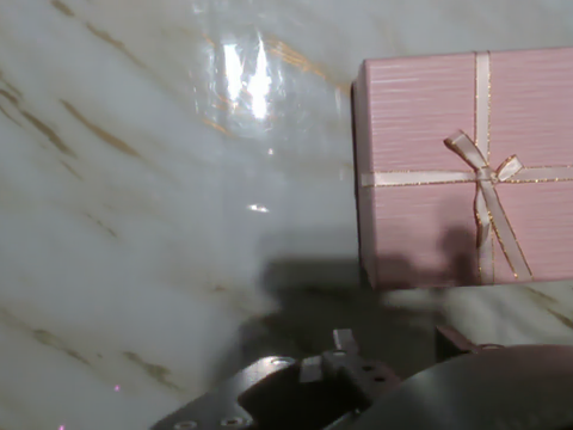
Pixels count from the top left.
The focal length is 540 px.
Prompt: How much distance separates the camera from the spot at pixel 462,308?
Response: ~17.2 in

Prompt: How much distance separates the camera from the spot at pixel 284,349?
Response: ~17.1 in

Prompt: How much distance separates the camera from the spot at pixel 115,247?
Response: ~16.6 in

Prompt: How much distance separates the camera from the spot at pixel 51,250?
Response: ~16.5 in

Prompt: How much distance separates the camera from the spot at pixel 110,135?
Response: ~16.3 in

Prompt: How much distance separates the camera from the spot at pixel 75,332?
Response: ~16.8 in

